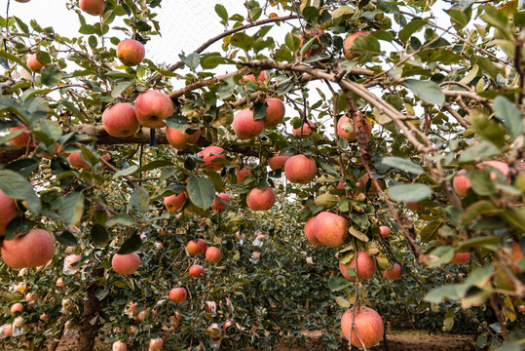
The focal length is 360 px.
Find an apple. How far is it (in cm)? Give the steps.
Position in the image: (362, 327)
Opposite edges: (343, 315), (382, 338)
Span in the image = sqrt((382 - 343)^2 + (338 - 315)^2) = 45 px
True span: about 8.7 cm
Depth = focal length * true span / span in the image = 360 * 8.7 / 45 = 69.6 cm
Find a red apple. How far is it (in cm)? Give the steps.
Position in the image: (153, 108)
Opposite edges: (136, 116), (170, 100)
Span in the image = sqrt((170 - 136)^2 + (116 - 100)^2) = 38 px
True span: about 7.7 cm
Depth = focal length * true span / span in the image = 360 * 7.7 / 38 = 72.9 cm
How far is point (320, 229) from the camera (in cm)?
74.6
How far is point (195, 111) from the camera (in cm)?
74.9
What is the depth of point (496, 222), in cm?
35.9
